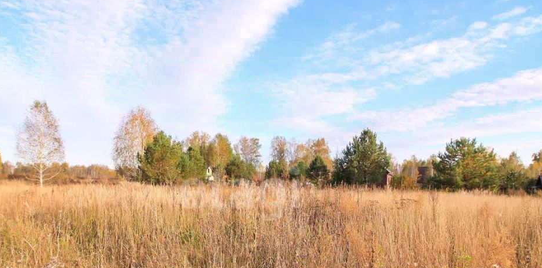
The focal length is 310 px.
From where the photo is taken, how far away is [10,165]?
73.0 m

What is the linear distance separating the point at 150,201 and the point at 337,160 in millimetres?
23902

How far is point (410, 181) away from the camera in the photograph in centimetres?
2394

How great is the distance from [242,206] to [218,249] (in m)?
1.79

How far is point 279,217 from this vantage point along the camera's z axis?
5.07 m

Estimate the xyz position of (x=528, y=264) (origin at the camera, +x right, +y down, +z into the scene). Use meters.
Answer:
(2.84, 1.46, 3.82)

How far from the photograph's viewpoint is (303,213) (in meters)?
5.55

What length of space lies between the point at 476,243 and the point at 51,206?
799cm

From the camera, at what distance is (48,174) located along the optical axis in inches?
981

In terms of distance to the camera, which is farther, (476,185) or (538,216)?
(476,185)

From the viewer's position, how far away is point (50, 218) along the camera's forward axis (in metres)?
5.91

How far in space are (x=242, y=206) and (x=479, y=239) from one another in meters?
3.68

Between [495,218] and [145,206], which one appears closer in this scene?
[145,206]

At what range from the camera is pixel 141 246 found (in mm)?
4541

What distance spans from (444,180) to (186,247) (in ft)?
88.0

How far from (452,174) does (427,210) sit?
2205cm

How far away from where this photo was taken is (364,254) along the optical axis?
389 centimetres

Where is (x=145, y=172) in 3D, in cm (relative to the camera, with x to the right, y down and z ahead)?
(-1014, 314, 2416)

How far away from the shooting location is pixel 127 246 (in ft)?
15.0

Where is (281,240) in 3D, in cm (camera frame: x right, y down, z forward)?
(12, 145, 431)

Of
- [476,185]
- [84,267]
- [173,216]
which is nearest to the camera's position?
[84,267]

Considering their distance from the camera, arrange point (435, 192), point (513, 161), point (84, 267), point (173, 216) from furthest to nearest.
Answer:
point (513, 161) → point (435, 192) → point (173, 216) → point (84, 267)

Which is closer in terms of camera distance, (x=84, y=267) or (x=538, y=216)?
(x=84, y=267)
